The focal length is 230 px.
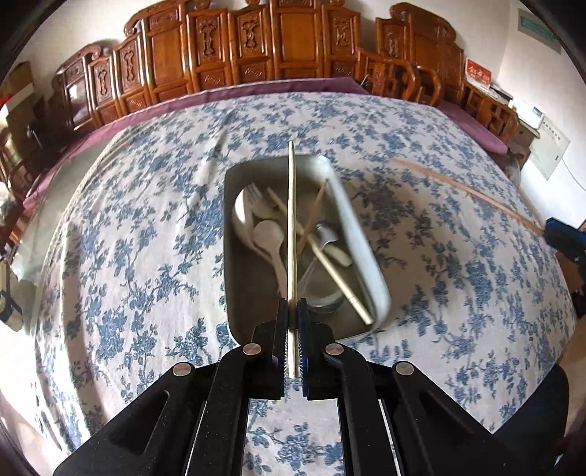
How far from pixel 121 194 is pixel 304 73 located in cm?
111.8

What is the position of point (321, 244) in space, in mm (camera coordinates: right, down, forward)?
(30, -5, 232)

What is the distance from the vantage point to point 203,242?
25.3 centimetres

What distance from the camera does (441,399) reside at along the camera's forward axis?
4.5 cm

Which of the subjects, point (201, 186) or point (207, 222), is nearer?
point (207, 222)

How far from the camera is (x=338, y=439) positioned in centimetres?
14.1

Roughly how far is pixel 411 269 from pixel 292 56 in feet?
3.99

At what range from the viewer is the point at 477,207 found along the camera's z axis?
29.5 cm

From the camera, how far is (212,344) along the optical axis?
0.624ft

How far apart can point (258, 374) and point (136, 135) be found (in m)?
0.64

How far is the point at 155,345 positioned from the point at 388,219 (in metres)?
0.31

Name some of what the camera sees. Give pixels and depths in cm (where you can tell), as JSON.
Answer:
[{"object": "blue floral cloth", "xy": [128, 238], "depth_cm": 25.6}, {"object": "pale chopstick", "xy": [291, 227]}, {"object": "fork", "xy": [255, 196], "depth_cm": 26.5}, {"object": "grey rectangular bin", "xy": [361, 242], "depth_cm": 19.5}]

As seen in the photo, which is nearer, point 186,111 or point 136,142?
point 136,142

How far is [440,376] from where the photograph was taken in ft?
0.54

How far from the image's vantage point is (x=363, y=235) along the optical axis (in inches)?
7.48

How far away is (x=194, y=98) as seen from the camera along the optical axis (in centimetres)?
84.0

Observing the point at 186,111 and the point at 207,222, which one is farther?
the point at 186,111

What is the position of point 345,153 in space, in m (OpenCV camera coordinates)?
(0.090, -0.162, 0.350)
